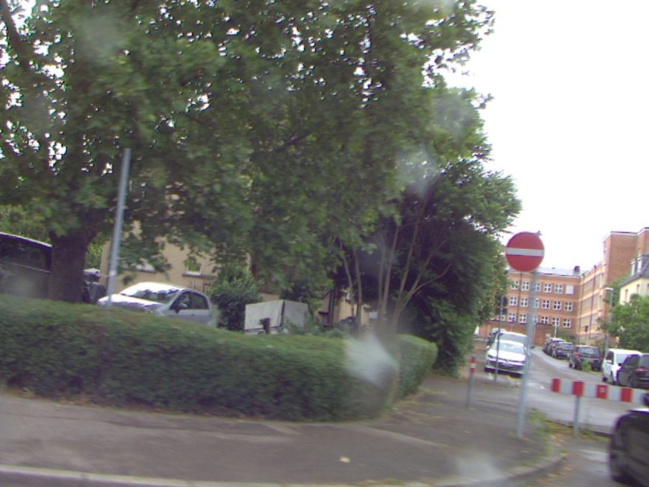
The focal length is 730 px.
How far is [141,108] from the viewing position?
8.23 m

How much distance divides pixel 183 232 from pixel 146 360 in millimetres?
2331

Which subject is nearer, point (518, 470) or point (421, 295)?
point (518, 470)

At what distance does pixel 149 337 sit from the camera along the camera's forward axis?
7.80m

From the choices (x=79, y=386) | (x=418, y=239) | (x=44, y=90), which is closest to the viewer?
(x=79, y=386)

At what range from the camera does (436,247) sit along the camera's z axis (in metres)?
26.1

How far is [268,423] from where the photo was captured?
8.61 meters

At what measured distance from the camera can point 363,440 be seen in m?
8.32

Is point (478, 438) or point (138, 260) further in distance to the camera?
point (478, 438)

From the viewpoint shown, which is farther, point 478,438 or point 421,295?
point 421,295

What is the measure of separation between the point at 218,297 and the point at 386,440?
20.8m

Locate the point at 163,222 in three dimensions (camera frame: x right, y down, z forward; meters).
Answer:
(-2.20, -0.27, 9.78)

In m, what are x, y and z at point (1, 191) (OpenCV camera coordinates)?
(-5.04, -0.79, 11.04)

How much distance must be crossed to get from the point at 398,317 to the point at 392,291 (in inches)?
65.6

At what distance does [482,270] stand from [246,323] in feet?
27.6

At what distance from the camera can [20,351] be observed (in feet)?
24.7

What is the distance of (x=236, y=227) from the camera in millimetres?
10761

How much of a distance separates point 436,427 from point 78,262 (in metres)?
7.65

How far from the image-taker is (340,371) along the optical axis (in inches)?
359

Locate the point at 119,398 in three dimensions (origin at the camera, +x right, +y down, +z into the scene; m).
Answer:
(-2.31, 1.67, 7.97)

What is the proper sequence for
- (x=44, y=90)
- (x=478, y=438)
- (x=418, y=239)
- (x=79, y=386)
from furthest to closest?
1. (x=418, y=239)
2. (x=478, y=438)
3. (x=44, y=90)
4. (x=79, y=386)

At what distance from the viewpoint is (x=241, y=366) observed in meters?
8.29

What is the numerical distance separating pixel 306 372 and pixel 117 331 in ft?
7.67
